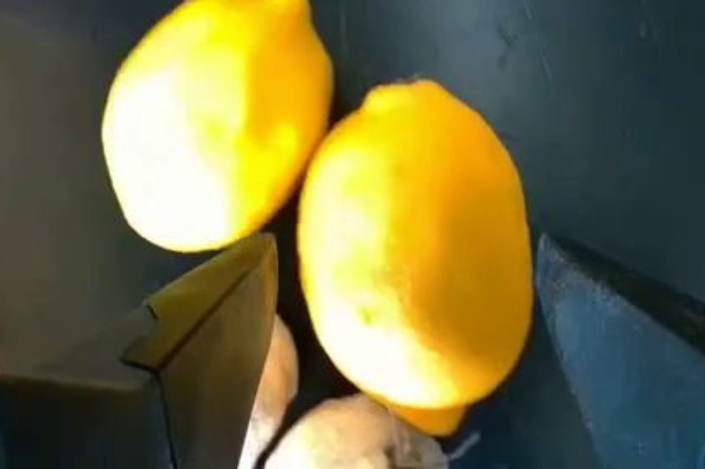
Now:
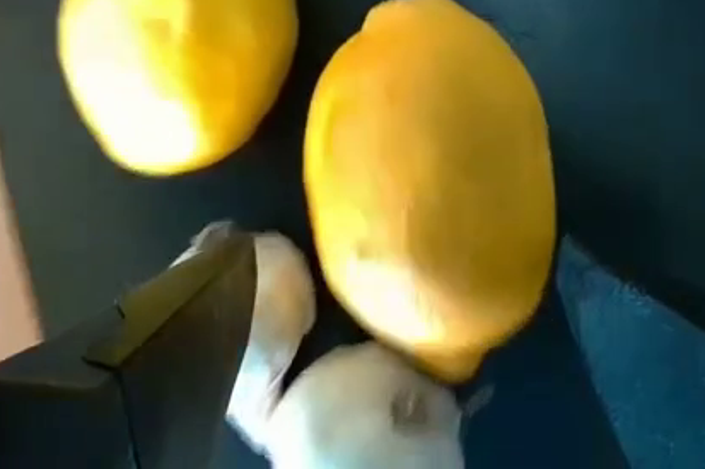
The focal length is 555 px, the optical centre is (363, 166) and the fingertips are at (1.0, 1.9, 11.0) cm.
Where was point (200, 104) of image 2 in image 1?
[236, 192]
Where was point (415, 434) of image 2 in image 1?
out of view
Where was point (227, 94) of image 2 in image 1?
[262, 184]
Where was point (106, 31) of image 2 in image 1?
[156, 118]
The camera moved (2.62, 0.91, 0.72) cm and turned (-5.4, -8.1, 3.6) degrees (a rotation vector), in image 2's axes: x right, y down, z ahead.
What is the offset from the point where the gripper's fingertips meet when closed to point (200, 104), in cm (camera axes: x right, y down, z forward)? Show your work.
In image 1: (236, 192)
Lens distortion: small
With the camera's turn undone = (236, 192) rotated by (5.4, 8.1, -3.6) degrees = (317, 145)
Parallax in x = 317 - 200 = 117 px
Pixels from centre = 317 - 363 = -46 px
Depth = (focal length * move right - pixels from centre * move ahead) / parallax = (555 * 2.62 - (-46) * 0.72) / 117 = (1454.1 - (-33.12)) / 117 = 1487.22 / 117 = 12.7 cm
Right of the camera = (x - centre x) * depth / focal length = (200 - 363) * 12.7 / 555 = -3.7 cm
Down from the camera = (y - centre y) * depth / focal length = (104 - 166) * 12.7 / 555 = -1.4 cm
Offset = (right, down, depth) - fingertips = (-3.7, -1.4, 12.7) - (1.0, 1.9, 11.0) = (-4.7, -3.3, 1.7) cm
Between the fingers? no
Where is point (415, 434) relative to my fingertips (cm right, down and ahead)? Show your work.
In image 1: out of view, so can't triangulate
Depth ~ 12.5 cm
Right of the camera = (x - centre x) * depth / focal length = (415 - 363) * 12.5 / 555 = 1.2 cm
Down from the camera = (y - centre y) * depth / focal length = (434 - 166) * 12.5 / 555 = 6.0 cm
Offset = (right, down, depth) - fingertips = (1.2, 6.0, 12.5) - (1.0, 1.9, 11.0) = (0.2, 4.1, 1.5) cm
Between the fingers? no
